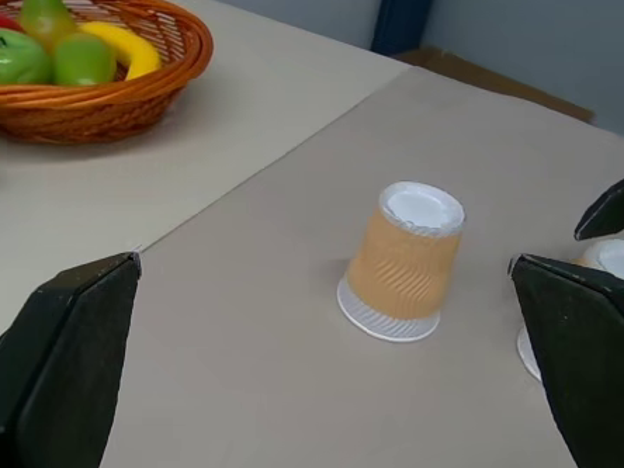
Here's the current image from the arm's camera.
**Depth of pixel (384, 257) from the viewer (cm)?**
32.4cm

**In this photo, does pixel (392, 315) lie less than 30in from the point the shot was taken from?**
Yes

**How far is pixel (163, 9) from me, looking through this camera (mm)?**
567mm

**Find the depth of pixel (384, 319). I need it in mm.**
339mm

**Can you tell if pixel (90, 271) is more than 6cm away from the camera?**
Yes

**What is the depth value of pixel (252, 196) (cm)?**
44.4cm

